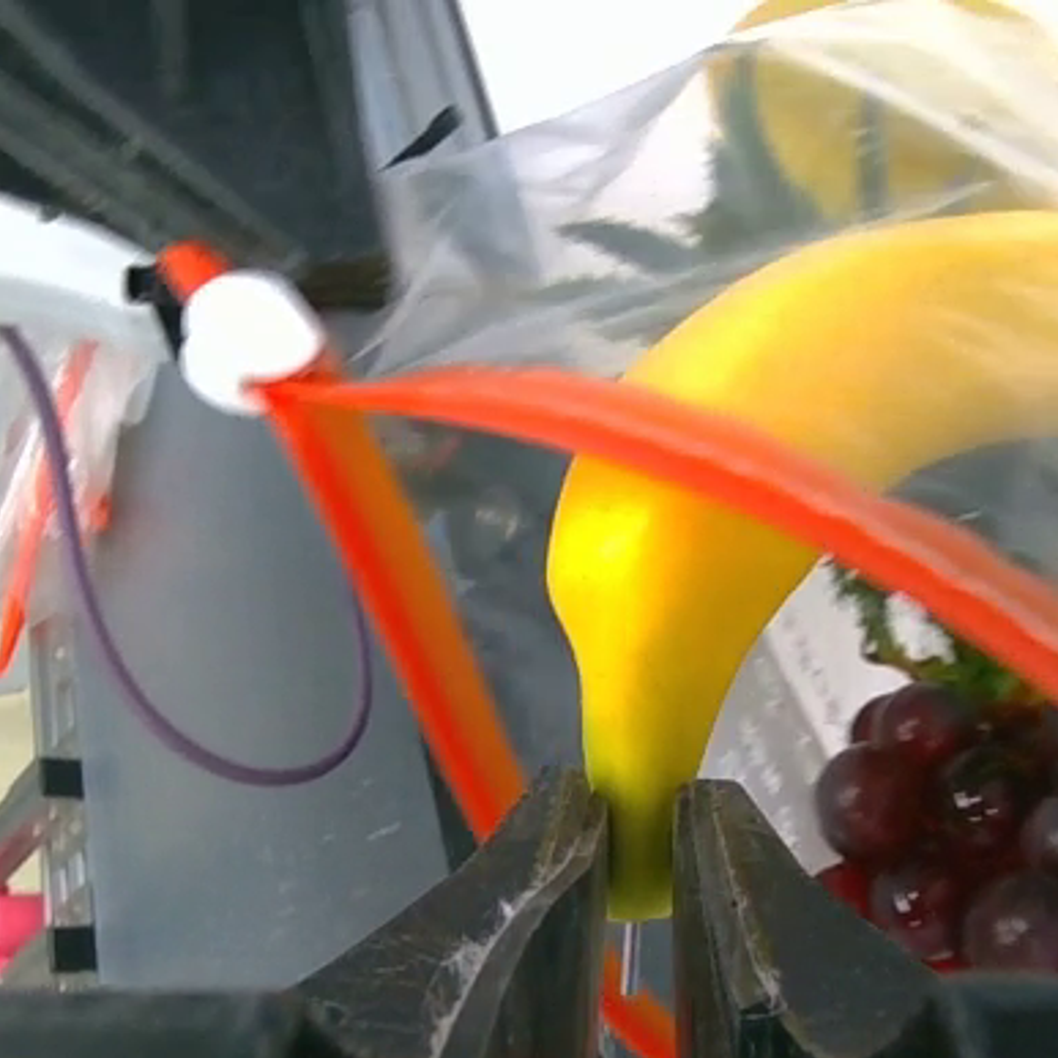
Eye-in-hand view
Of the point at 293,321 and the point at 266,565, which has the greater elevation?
The point at 293,321 is higher.
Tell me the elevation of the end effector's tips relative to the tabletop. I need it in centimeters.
I'd estimate 20.3 cm.
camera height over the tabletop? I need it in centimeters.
It's 30.9 cm up.
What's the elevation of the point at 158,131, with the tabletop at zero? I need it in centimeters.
It's 25.6 cm up.
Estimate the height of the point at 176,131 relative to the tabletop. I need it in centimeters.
Its height is 25.4 cm.
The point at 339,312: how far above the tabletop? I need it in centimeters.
It's 23.4 cm up.
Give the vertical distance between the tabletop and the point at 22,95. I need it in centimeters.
Its height is 26.8 cm.
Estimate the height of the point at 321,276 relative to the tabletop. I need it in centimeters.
It's 23.9 cm up.
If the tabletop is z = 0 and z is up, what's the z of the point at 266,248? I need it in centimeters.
It's 24.4 cm up.
